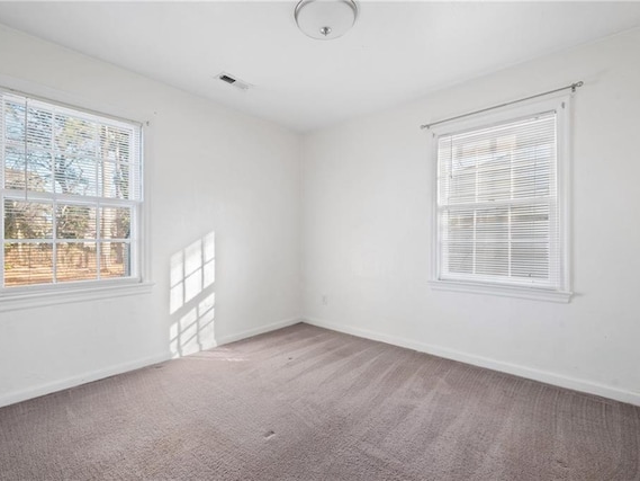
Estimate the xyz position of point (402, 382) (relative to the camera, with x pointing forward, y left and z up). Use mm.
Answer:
(2684, -692, -1199)

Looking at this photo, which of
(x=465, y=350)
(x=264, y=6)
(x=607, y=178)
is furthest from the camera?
(x=465, y=350)

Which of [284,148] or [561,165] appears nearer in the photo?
[561,165]

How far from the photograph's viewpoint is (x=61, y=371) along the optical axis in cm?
248

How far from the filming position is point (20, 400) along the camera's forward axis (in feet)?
7.49

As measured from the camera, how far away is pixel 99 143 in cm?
272

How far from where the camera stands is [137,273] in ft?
9.70

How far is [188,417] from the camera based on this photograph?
2145 mm

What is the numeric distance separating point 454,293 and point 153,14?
3.39m

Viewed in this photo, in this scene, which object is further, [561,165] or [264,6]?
[561,165]

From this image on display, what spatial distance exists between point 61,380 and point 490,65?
14.5 feet

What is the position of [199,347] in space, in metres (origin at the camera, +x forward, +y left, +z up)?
(3.37, 1.29, -1.15)

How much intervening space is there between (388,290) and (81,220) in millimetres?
3073

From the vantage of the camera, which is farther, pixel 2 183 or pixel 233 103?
pixel 233 103

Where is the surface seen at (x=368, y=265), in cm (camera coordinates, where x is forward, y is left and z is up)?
(386, -59, -30)

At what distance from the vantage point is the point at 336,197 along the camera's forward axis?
4171 millimetres

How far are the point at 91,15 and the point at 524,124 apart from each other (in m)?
3.46

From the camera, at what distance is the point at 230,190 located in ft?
12.0

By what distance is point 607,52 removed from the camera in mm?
2424

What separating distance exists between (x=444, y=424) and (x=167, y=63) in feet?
11.6

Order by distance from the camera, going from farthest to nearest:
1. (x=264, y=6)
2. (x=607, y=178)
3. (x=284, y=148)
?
(x=284, y=148)
(x=607, y=178)
(x=264, y=6)

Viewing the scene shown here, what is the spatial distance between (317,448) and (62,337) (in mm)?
2181

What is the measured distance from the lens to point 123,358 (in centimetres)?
281
